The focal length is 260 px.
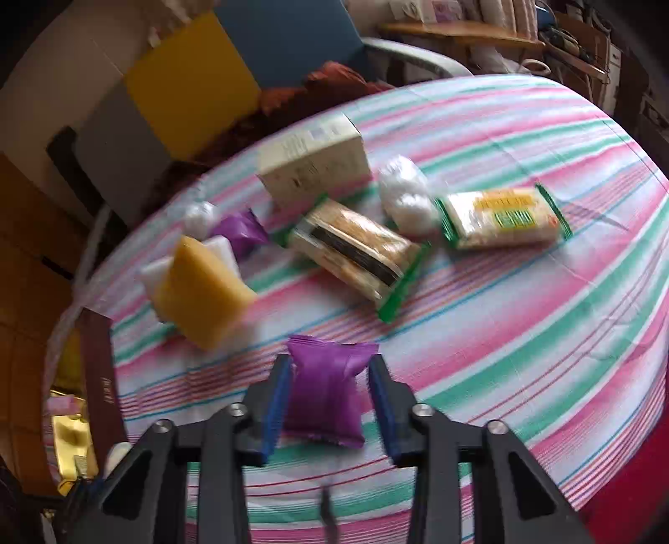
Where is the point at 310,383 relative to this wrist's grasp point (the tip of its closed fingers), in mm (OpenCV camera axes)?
(-11, 14, 7)

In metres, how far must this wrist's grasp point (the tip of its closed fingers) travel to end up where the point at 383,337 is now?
0.049

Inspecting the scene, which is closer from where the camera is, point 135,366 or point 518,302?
point 518,302

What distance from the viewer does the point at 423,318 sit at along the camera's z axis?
16.0 cm

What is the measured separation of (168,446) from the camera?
5.7 cm

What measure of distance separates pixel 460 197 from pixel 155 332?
0.324m

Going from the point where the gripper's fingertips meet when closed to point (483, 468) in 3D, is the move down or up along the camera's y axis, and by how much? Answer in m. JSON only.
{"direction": "down", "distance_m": 0.018}

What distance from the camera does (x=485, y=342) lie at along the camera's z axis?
0.454 feet

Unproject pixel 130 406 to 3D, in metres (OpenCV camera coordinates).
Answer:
(-0.231, 0.134, 0.210)

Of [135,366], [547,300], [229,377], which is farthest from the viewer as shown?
[135,366]

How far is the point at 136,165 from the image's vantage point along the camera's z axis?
26.22 inches

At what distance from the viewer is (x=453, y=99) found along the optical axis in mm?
255

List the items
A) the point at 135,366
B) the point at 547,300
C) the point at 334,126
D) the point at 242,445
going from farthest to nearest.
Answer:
the point at 135,366 → the point at 334,126 → the point at 547,300 → the point at 242,445

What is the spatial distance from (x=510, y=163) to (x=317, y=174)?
0.647 ft

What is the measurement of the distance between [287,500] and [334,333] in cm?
12.5

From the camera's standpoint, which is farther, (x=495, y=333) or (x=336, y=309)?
(x=336, y=309)

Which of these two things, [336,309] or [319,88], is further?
[319,88]

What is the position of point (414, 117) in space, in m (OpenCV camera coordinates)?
(0.107, -0.219, 0.256)

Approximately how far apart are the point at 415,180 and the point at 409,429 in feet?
0.544

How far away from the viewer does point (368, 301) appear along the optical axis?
6.99 inches

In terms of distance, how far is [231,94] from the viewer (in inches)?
23.25

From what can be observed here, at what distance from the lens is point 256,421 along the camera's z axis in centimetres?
7.5

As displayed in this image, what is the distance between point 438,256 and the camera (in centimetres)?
17.5

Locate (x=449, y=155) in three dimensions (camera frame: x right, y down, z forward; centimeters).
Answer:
(12.2, -13.8, 21.3)

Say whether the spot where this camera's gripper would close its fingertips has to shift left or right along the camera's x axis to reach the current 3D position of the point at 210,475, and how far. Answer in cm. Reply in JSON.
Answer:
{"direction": "left", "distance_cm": 3.2}

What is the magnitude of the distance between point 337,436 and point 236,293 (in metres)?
0.115

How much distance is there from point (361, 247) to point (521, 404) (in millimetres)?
151
